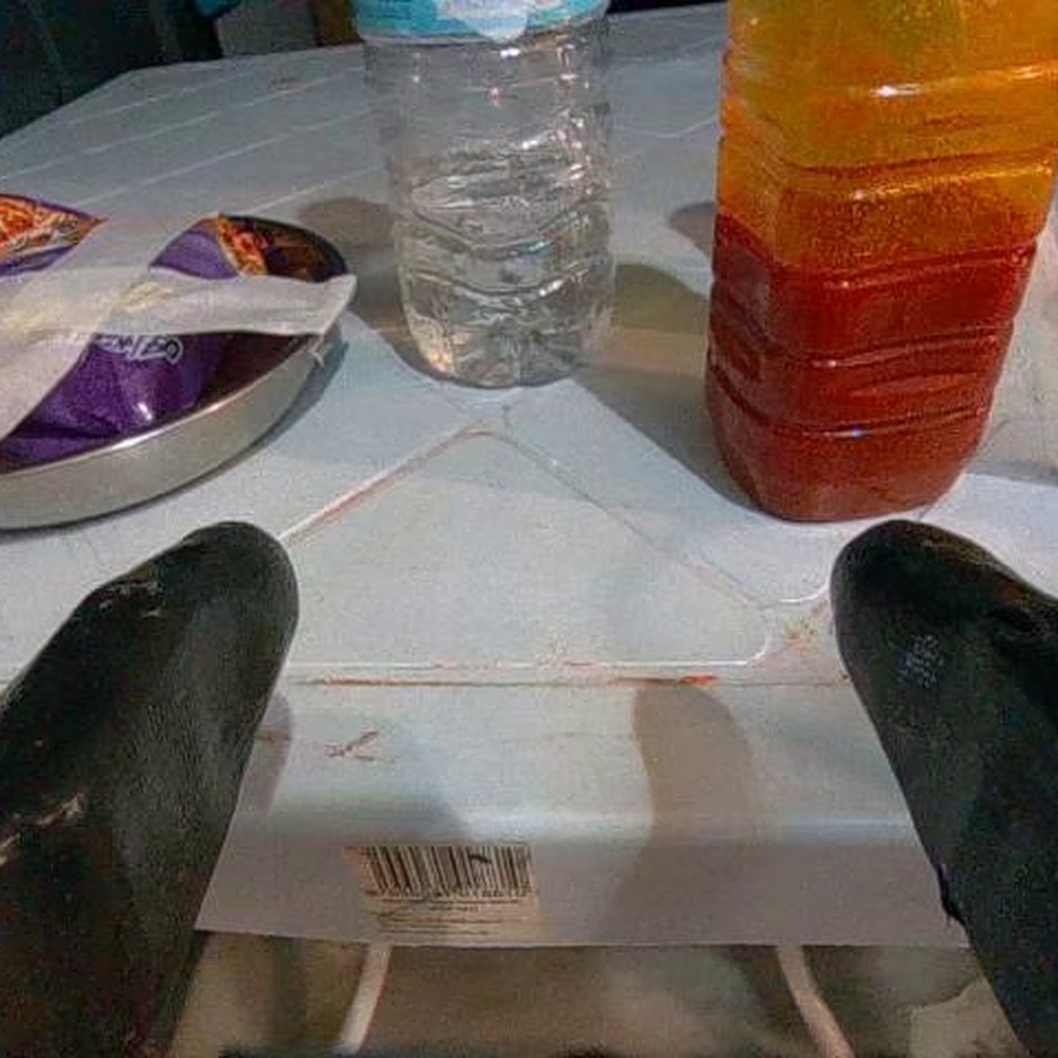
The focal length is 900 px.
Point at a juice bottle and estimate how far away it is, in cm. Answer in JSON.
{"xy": [884, 245], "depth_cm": 15.7}
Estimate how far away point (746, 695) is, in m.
0.160
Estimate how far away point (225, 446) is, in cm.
22.7
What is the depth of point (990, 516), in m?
0.189
